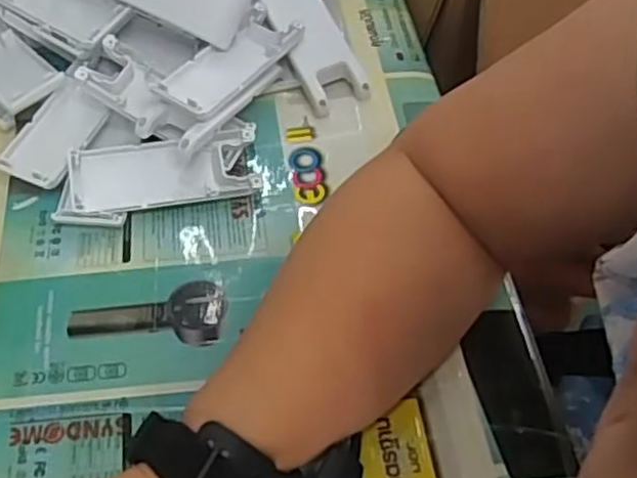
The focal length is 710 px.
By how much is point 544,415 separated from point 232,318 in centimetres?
15.6

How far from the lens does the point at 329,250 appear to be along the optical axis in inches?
12.84

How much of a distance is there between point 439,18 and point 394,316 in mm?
265

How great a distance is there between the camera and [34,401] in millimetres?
338

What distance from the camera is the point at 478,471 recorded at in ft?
1.099

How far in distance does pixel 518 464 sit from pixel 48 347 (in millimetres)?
229

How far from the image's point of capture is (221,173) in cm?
40.2

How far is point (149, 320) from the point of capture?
36.1cm

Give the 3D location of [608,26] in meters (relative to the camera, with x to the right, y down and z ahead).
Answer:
(0.106, -0.079, 0.263)

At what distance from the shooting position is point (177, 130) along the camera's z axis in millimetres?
408

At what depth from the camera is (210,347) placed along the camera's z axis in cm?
35.8

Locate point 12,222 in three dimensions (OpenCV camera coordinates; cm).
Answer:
(-17.3, -1.0, 38.7)

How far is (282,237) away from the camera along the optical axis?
0.391m

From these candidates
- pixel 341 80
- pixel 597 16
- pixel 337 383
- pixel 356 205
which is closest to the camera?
pixel 597 16

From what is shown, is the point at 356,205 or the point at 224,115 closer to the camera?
the point at 356,205

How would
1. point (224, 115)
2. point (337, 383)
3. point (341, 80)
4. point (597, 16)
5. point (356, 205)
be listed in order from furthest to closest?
point (341, 80) > point (224, 115) > point (356, 205) > point (337, 383) > point (597, 16)

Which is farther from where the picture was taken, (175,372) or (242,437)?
(175,372)

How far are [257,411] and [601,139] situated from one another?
16.6 cm

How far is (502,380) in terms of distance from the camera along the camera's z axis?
359 mm

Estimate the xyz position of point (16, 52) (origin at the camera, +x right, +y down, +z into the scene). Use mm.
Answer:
(-197, -121, 437)

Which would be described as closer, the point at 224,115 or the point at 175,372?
the point at 175,372

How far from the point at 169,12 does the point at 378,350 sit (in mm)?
240

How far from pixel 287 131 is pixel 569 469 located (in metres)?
0.234
